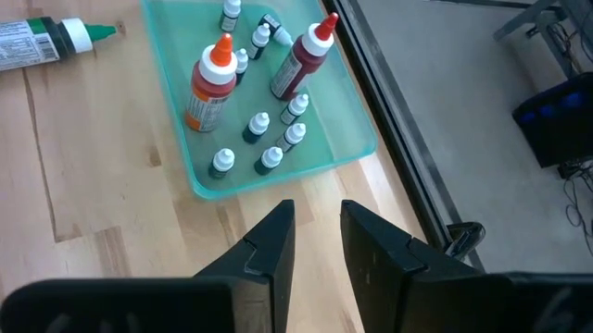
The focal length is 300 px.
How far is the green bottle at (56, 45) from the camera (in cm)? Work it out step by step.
Actual span ≈ 3.0 cm
Edges: (53, 21), (59, 59)
Apparent span = √((59 − 53)² + (59 − 21)²) = 38 px
Distance = focal length × actual span / apparent span = 300 × 3.0 / 38 = 23.7 cm
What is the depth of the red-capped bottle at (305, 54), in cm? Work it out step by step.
Actual span ≈ 3.2 cm
Edges: (293, 47), (320, 64)
Apparent span = √((320 − 293)² + (64 − 47)²) = 32 px
Distance = focal length × actual span / apparent span = 300 × 3.2 / 32 = 30.0 cm
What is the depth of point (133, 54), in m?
0.30
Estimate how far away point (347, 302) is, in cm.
30.6
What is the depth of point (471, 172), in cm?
182.7
